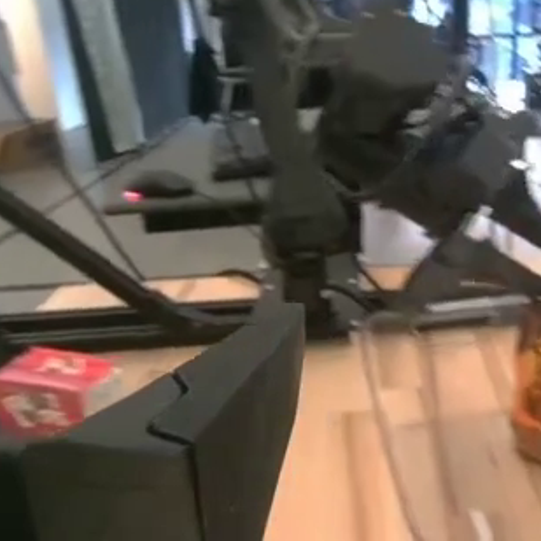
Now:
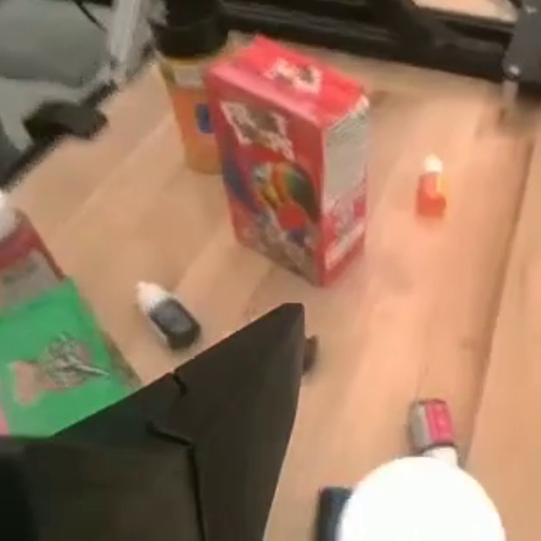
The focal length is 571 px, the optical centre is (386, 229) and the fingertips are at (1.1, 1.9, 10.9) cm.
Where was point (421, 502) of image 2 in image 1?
out of view
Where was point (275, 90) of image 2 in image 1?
[45, 377]
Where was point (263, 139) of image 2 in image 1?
[40, 417]
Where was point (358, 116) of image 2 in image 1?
[111, 380]
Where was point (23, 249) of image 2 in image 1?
out of view
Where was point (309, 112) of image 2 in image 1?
[71, 385]
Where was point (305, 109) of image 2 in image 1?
[68, 383]
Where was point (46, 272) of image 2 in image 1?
out of view
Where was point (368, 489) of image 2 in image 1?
out of view
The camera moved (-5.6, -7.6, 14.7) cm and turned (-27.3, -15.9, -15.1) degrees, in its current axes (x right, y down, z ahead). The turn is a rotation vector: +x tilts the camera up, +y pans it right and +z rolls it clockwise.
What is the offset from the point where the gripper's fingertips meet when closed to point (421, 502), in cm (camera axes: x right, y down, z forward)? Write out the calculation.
Same point in image 1: out of view, so can't triangulate
Depth by eye ~ 15.7 cm
Right of the camera = (x - centre x) * depth / focal length = (421 - 386) * 15.7 / 571 = 1.0 cm
Down from the camera = (y - centre y) * depth / focal length = (502 - 229) * 15.7 / 571 = 7.5 cm
Offset = (right, down, depth) - fingertips = (1.0, 7.5, 15.7) - (1.1, 1.9, 10.9) = (-0.1, 5.6, 4.8) cm
Would the fingertips close on that exact spot? no
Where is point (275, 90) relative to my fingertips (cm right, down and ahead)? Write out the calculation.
Same point in image 1: (45, 377)
Lens distortion: small
With the camera's turn undone = (45, 377) rotated by (27.3, 15.9, 15.1) degrees = (240, 33)
Parallax in y = 33 - 90 = -57 px
Pixels from centre = 33 - 229 = -196 px
Depth = (focal length * move down - pixels from centre * move ahead) / parallax = (571 * (-7.6) - (-196) * 14.7) / (-57) = (-4339.6 - (-2881.2)) / (-57) = -1458.4 / (-57) = 25.6 cm
Right of the camera = (x - centre x) * depth / focal length = (275 - 386) * 25.6 / 571 = -5.0 cm
Down from the camera = (y - centre y) * depth / focal length = (90 - 229) * 25.6 / 571 = -6.2 cm
Offset = (right, down, depth) - fingertips = (-5.0, -6.2, 25.6) - (1.1, 1.9, 10.9) = (-6.1, -8.1, 14.7) cm
Would the fingertips close on that exact spot? no
